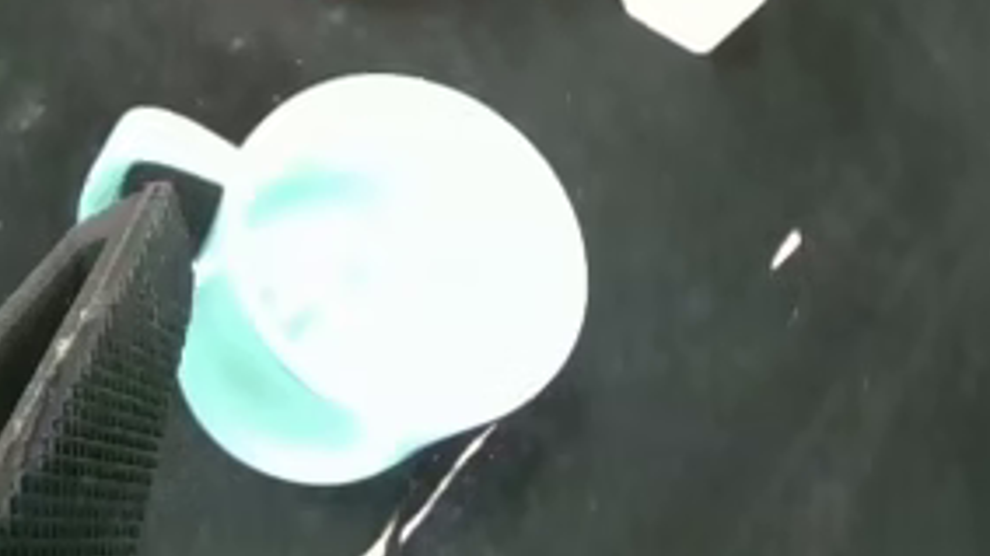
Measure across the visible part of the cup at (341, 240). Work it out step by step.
Actual size ~ 7.5 cm
Edge pixels: (276, 109), (440, 438)
Size in pixels = sqrt((440 - 276)**2 + (438 - 109)**2) = 368 px
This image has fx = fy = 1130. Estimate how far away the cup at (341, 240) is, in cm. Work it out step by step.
Depth = focal length * actual size / size in pixels = 1130 * 7.5 / 368 = 23.0 cm
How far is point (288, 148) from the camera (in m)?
0.231
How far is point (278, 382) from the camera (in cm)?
22.9
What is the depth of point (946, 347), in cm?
42.9
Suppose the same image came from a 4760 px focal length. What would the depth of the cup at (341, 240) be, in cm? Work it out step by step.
Depth = focal length * actual size / size in pixels = 4760 * 7.5 / 368 = 97.0 cm
